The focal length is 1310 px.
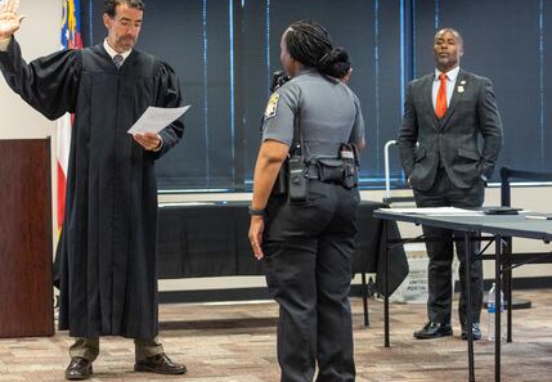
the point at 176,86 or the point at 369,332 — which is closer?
the point at 176,86

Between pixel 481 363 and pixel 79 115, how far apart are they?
2074 mm

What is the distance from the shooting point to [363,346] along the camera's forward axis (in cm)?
645

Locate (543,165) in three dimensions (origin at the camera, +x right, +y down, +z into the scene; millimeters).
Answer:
(1883, -181, 9193)

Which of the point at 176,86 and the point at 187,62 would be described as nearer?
the point at 176,86

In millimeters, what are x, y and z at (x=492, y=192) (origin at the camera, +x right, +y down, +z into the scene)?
(1506, 9, 9119)

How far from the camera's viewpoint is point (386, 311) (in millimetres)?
6384

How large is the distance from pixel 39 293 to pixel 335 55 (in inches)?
118

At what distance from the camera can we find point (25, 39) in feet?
27.5

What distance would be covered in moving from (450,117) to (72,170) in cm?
215

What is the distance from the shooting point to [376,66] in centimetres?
891

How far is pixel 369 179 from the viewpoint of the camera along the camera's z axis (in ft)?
29.2

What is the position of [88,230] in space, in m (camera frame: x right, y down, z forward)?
(-0.78, 0.17, 5.47)

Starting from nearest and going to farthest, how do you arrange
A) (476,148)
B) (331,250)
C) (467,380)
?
(331,250)
(467,380)
(476,148)

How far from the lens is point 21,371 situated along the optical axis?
19.0 ft

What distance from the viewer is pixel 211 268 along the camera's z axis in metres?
7.26

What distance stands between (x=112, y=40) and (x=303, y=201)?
1.52 m

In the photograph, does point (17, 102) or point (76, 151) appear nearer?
point (76, 151)

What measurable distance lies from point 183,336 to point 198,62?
7.59 ft

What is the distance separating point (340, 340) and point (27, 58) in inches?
176

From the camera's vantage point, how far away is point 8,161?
6.89m

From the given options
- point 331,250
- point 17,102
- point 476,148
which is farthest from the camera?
point 17,102

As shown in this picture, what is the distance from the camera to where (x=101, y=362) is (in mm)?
6034
